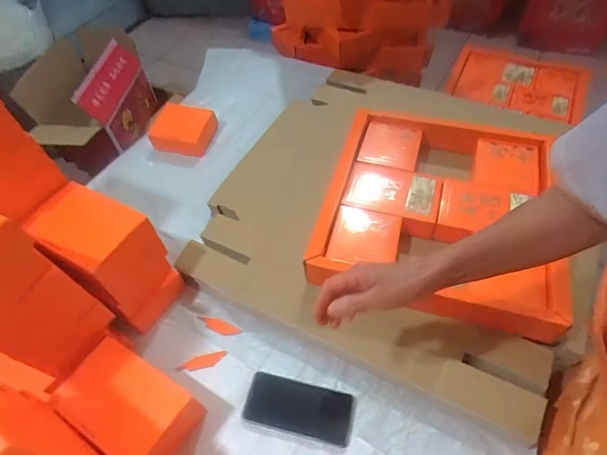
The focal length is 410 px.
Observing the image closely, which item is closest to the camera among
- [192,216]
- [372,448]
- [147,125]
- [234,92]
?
[372,448]

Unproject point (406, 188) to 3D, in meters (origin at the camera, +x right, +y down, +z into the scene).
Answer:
(0.194, -0.074, 0.783)

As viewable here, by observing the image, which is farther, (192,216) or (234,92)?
(234,92)

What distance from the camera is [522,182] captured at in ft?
2.455

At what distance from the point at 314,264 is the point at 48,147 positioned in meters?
1.371

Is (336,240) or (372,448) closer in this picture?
(372,448)

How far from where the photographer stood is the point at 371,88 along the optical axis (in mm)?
1109

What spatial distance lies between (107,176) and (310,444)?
2.546 ft

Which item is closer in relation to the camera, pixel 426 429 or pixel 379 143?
pixel 426 429

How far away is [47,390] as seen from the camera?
1.944ft

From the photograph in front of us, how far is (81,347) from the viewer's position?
600mm

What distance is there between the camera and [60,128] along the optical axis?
1.626m

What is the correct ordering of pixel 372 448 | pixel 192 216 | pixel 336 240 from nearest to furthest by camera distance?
1. pixel 372 448
2. pixel 336 240
3. pixel 192 216

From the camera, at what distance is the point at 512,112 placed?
50.63 inches

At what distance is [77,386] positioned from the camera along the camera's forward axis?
0.579 metres

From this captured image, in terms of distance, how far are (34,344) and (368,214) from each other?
21.05 inches

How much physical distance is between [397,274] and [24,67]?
5.725ft

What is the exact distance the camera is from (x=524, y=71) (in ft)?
4.651

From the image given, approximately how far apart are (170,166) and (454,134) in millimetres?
663

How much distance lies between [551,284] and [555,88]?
101.9cm

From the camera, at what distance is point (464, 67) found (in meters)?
1.425

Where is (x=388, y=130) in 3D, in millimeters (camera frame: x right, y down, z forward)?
(178, -204, 869)

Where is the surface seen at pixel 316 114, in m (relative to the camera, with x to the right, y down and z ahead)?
(0.033, -0.284, 1.038)
